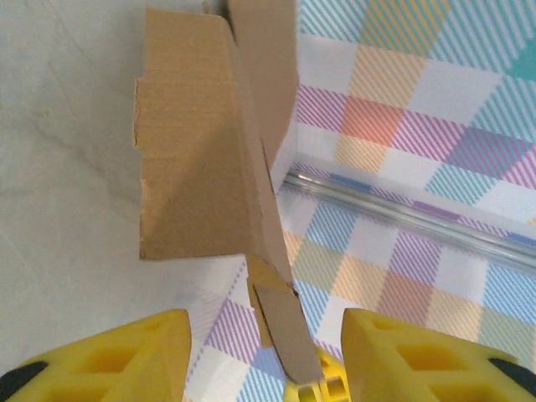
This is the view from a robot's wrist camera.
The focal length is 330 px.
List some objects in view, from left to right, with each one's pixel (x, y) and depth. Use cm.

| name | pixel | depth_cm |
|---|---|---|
| checkered cloth | [341, 259] | 66.1 |
| checkered cloth | [434, 100] | 44.8 |
| metal rod | [523, 257] | 62.0 |

